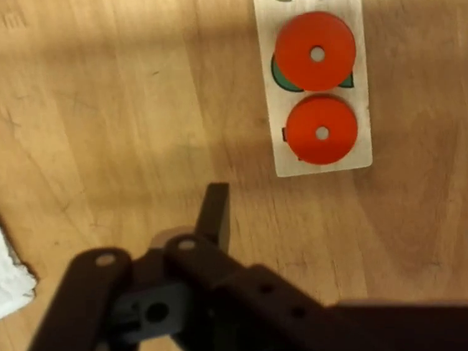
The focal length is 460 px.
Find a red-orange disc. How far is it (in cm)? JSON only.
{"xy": [316, 71], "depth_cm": 21.4}
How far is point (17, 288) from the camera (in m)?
0.272
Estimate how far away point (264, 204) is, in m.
0.266
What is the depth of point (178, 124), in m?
0.252
